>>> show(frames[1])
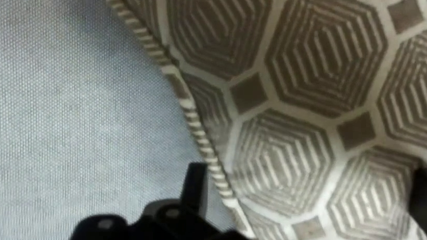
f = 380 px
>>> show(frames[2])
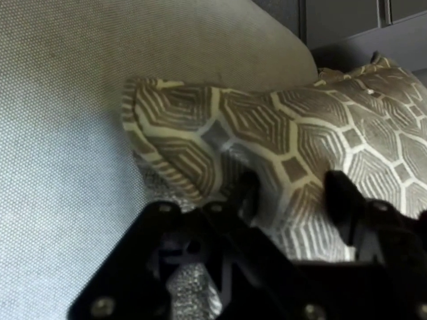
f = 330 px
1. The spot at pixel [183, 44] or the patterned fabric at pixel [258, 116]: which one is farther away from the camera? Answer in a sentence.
The spot at pixel [183, 44] lies farther out.
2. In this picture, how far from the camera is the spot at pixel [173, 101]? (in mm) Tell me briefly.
Roughly 175 millimeters.
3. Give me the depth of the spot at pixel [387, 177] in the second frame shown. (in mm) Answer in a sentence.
The camera is 195 millimeters from the spot at pixel [387, 177] in the second frame shown.
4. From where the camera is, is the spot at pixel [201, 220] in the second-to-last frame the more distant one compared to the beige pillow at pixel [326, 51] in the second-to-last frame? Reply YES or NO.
NO
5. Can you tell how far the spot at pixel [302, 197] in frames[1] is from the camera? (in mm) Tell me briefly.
Maybe 160 millimeters.
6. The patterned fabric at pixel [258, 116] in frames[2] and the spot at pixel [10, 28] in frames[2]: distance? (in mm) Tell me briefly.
roughly 131 millimeters
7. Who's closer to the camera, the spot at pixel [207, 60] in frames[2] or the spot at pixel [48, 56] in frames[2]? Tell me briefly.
The spot at pixel [48, 56] in frames[2], I think.
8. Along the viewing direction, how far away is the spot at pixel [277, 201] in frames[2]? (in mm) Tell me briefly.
Somewhere near 150 millimeters.
